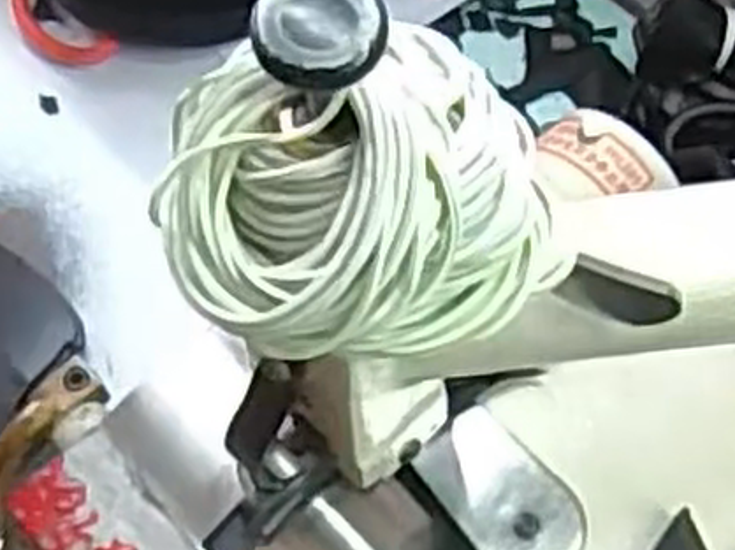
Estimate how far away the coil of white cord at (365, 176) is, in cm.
24.8
